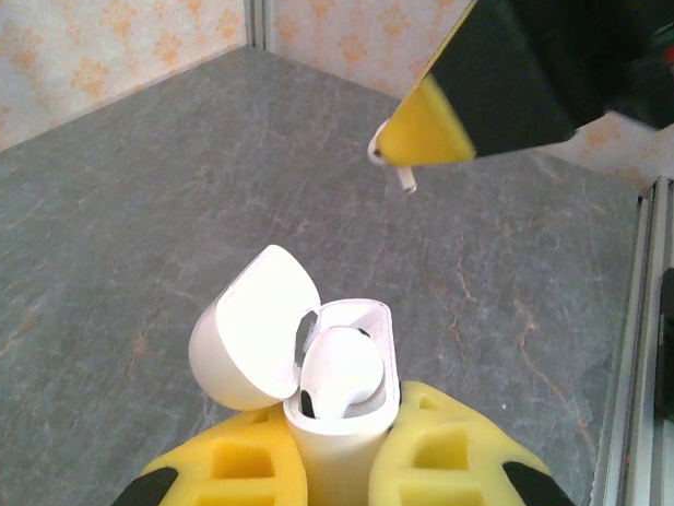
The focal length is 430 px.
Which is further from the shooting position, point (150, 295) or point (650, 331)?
point (650, 331)

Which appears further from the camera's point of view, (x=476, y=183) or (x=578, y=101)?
(x=476, y=183)

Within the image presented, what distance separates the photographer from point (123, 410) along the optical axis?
1.053 feet

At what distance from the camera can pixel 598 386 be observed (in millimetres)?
376

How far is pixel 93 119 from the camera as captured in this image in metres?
0.585

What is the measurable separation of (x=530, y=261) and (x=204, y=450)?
1.552 ft

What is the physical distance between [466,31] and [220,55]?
28.70 inches

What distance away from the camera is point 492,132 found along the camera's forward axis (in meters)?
0.152

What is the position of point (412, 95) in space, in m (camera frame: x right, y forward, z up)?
(0.027, 0.155, 0.057)

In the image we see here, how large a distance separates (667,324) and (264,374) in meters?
0.493

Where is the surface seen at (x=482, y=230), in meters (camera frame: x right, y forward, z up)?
(0.171, 0.505, 0.027)

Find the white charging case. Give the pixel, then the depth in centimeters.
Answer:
(339, 426), 7.1 centimeters

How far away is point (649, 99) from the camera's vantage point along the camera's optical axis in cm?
12.6

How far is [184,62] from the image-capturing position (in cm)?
72.1

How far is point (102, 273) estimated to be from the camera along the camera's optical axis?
40.6 cm

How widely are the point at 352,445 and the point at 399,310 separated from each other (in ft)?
1.135

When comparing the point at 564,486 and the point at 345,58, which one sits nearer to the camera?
the point at 564,486

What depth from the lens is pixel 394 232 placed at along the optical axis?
19.18 inches
